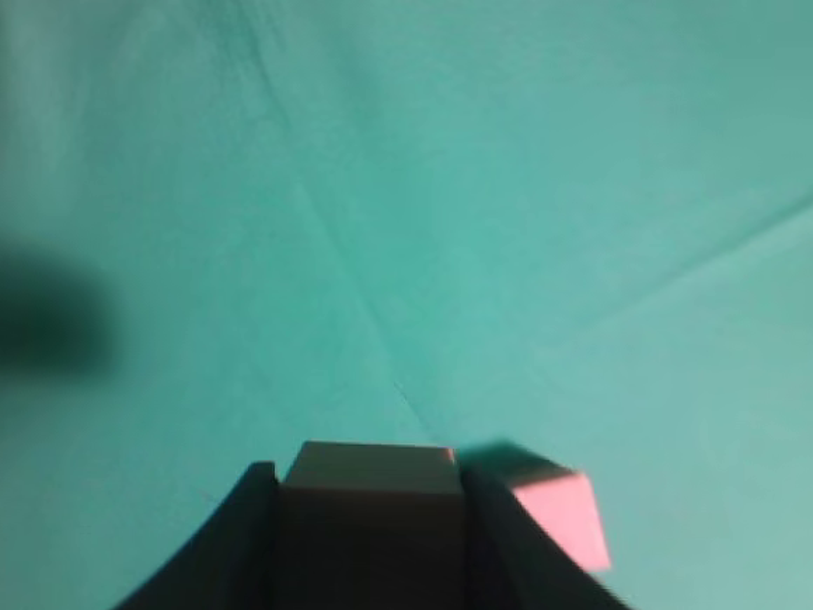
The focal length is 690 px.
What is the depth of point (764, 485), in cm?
26.0
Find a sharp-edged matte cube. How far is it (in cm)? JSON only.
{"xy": [367, 582], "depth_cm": 10.1}
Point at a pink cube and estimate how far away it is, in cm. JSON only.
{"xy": [558, 498], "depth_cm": 23.1}
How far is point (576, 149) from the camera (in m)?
0.269
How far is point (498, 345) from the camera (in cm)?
26.0
